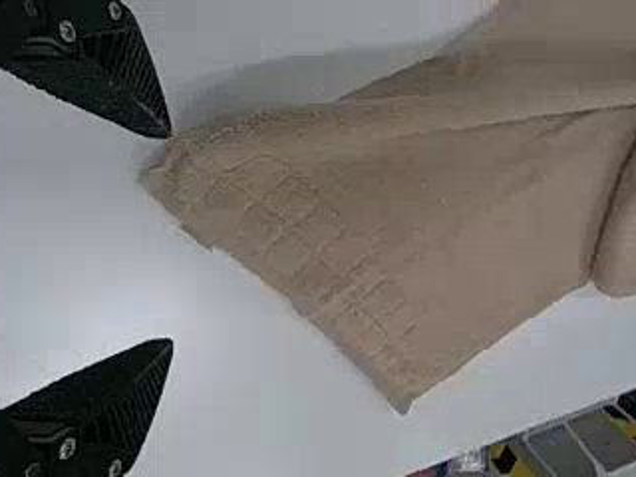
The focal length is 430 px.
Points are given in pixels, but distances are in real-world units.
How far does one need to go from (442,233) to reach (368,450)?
0.252m

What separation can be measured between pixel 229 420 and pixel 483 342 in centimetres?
24.1

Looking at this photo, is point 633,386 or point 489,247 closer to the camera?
point 489,247

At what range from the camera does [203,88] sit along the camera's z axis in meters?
0.277

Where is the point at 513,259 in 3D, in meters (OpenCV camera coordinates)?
(0.173, 0.018, 0.371)

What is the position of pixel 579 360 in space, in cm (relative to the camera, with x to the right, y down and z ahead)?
(29.7, 13.9, 47.3)

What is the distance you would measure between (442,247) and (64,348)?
0.288 metres

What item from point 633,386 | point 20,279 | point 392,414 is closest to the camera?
point 20,279

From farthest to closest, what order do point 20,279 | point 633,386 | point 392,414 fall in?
point 633,386, point 392,414, point 20,279

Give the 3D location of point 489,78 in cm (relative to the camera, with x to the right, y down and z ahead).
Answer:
(12.3, -11.4, 30.1)

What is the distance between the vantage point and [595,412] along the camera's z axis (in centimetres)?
211.4

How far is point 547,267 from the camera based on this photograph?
384 millimetres

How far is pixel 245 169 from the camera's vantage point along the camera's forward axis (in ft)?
0.951

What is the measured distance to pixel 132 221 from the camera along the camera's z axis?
0.280 m

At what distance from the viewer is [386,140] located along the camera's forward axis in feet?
0.988

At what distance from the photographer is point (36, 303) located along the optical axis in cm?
28.8

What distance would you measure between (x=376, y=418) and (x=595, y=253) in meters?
0.263

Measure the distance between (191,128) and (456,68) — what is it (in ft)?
0.615

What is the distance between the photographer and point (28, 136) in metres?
0.242

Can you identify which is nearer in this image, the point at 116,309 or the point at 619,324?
the point at 116,309

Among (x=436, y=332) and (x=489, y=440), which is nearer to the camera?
(x=436, y=332)

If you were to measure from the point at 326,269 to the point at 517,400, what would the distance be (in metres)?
0.311

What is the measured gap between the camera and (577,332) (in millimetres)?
449
